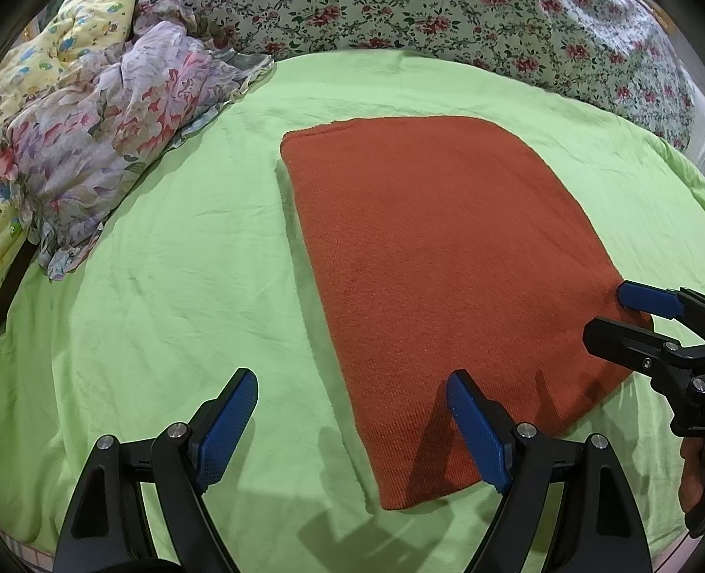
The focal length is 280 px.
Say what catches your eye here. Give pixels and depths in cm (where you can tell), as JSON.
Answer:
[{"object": "flowered bedcover", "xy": [449, 29]}, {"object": "rust-orange cloth", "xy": [440, 262], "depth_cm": 16.2}, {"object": "green bedsheet", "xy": [174, 262], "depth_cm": 22.1}, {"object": "crumpled floral cloth", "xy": [97, 139]}]

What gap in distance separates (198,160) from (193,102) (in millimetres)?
103

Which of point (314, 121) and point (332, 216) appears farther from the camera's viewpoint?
point (314, 121)

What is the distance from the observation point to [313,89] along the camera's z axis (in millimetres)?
328

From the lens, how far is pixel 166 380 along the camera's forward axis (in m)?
0.17

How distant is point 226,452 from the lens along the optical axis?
0.07 meters

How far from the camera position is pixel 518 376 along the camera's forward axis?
126 millimetres

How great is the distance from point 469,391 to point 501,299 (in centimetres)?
7.2

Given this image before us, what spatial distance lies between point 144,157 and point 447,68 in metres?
0.46

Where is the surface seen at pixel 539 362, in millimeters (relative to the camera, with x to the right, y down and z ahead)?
(104, 41, 128)

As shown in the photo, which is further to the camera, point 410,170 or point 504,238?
point 410,170

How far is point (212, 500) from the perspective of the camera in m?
0.13

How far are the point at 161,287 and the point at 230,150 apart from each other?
0.19 metres

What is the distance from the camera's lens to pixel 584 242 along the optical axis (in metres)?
0.15

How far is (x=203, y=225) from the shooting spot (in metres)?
0.24

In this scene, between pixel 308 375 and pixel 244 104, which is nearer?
pixel 308 375

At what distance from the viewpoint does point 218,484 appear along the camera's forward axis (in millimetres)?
133

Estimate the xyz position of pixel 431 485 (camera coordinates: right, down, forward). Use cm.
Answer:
(3.9, 9.8, 11.1)
